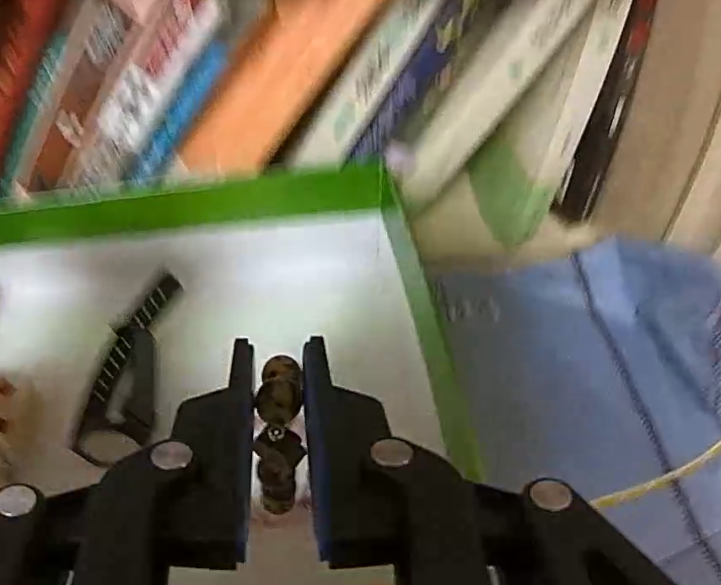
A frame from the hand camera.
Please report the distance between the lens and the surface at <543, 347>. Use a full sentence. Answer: In this image, the depth of the surface at <543, 347> is roughly 28.4 cm.
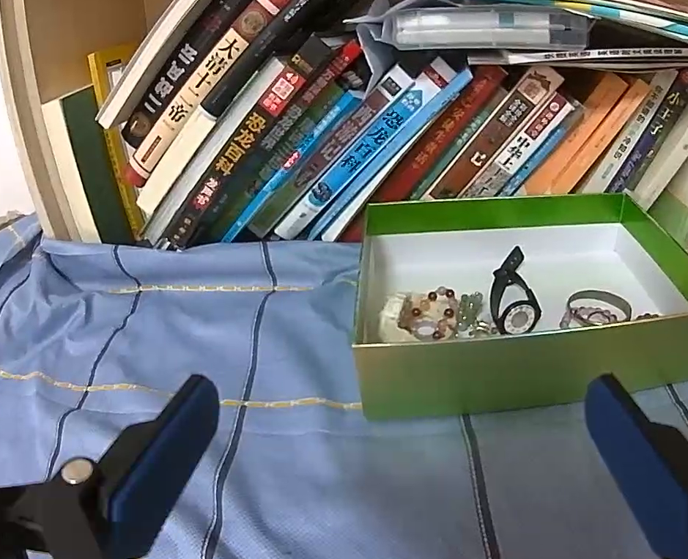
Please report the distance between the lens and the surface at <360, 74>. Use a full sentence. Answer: In this image, the depth of the surface at <360, 74> is roughly 37.7 cm.
